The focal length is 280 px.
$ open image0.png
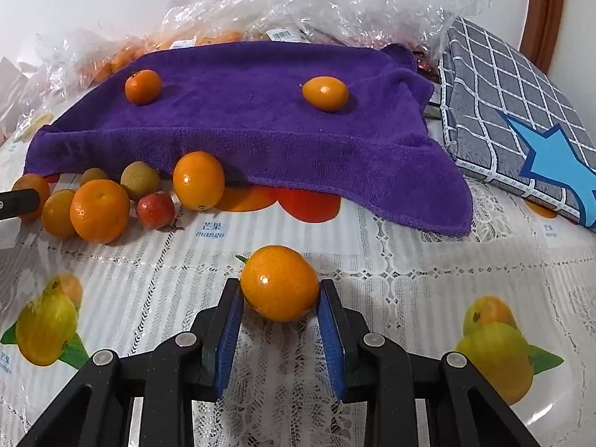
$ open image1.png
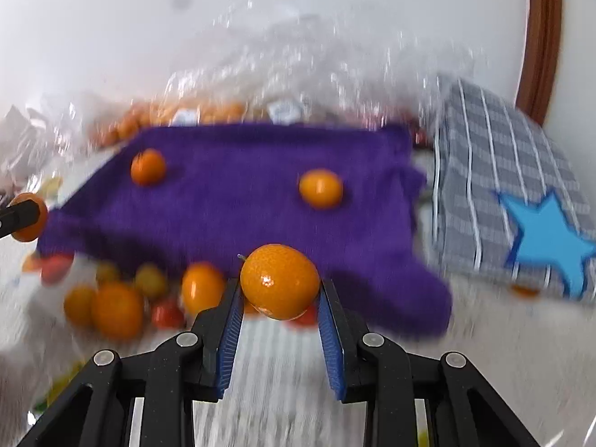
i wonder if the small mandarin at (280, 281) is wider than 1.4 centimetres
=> Yes
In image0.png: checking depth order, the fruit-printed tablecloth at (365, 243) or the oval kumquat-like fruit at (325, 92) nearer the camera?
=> The fruit-printed tablecloth
